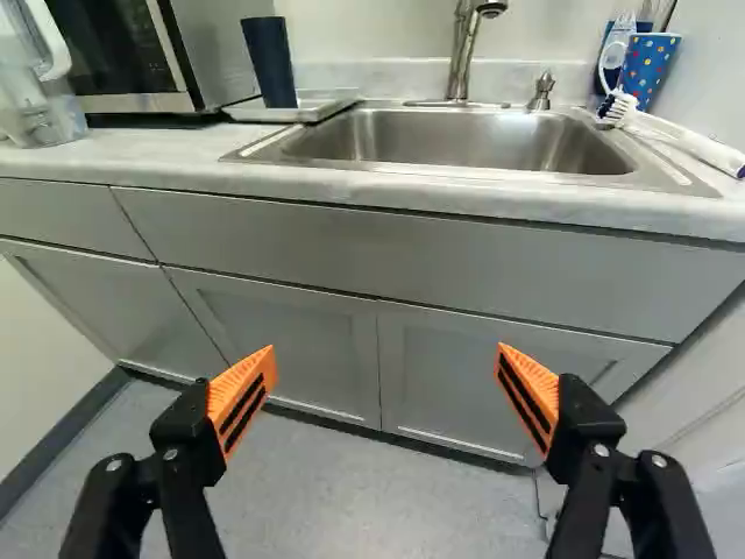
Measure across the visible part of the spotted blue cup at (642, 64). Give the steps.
Real size ≈ 8.7 cm
Edge pixels: (625, 57), (666, 75)
Size in the image = √((666 − 625)² + (75 − 57)²) = 45 px
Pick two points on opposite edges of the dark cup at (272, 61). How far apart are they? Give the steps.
Real size ≈ 7.6 cm
Edge pixels: (253, 65), (290, 59)
Size in the image = √((290 − 253)² + (65 − 59)²) = 37 px
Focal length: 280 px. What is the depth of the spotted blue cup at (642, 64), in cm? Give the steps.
Depth = focal length × real size / size in the image = 280 × 8.7 / 45 = 54.1 cm
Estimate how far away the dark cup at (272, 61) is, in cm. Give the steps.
Depth = focal length × real size / size in the image = 280 × 7.6 / 37 = 57.5 cm
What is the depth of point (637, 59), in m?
0.519
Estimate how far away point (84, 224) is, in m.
0.531
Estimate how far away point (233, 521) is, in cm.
76.0
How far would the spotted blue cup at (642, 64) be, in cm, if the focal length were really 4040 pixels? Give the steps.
Depth = focal length × real size / size in the image = 4040 × 8.7 / 45 = 781.1 cm
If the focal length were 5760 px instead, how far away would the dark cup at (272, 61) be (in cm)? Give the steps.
Depth = focal length × real size / size in the image = 5760 × 7.6 / 37 = 1183.1 cm
